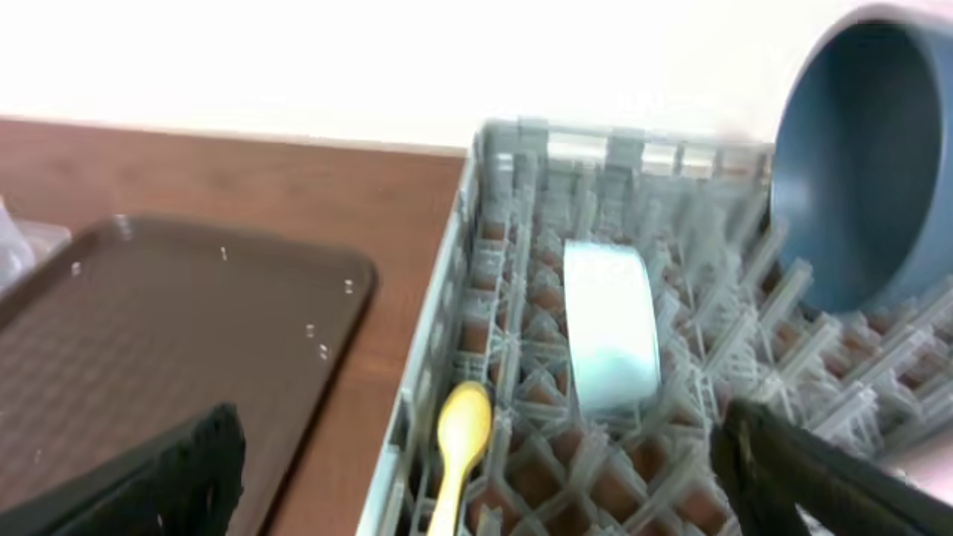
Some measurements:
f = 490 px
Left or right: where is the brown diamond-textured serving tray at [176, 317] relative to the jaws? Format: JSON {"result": "left"}
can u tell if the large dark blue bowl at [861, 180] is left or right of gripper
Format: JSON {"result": "right"}
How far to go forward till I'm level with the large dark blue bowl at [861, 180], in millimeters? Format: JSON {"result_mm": 283}
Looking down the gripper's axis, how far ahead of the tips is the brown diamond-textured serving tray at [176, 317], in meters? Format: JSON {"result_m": 0.283}
